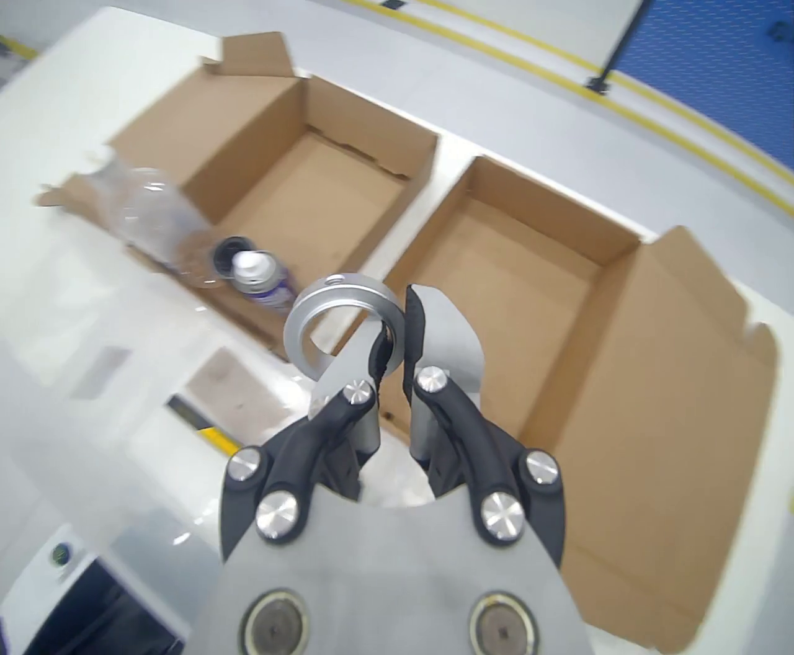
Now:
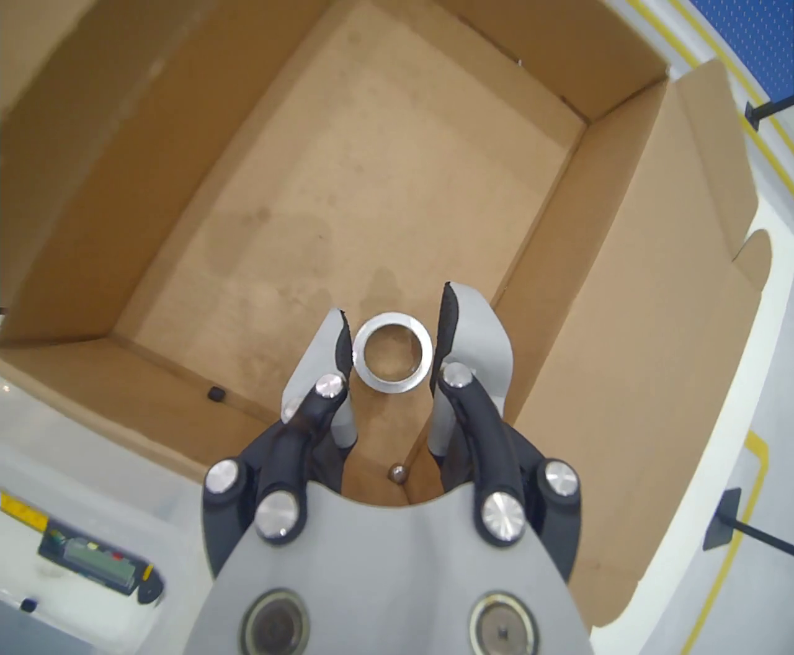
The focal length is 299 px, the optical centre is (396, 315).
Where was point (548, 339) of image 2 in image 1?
[578, 389]
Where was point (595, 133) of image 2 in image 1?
[606, 272]
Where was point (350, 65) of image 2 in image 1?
[459, 248]
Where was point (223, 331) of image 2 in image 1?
[391, 381]
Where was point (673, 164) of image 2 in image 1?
[653, 290]
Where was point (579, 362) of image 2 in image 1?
[601, 404]
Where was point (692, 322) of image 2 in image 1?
[703, 393]
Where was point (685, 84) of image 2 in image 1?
[655, 245]
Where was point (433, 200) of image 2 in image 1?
[506, 314]
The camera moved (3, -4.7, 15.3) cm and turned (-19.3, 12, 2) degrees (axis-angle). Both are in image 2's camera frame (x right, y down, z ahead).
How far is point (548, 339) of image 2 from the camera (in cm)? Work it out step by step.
In image 1: (578, 389)
Lens distortion: small
Corrected for the turn = (578, 389) rotated by (19.3, -12, -2) degrees = (498, 280)
Parallax in y = 280 - 339 = -59 px
Pixels from centre = 280 - 315 = -35 px
Depth = (focal length × move down - pixels from centre × move ahead) / parallax = (299 × (-4.7) - (-35) × 15.3) / (-59) = (-1405.3 - (-535.5)) / (-59) = -869.8 / (-59) = 14.7 cm
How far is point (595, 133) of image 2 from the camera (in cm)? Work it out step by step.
In image 1: (606, 272)
Lens distortion: too large to triangulate
Depth by eye ≈ 21.0 cm
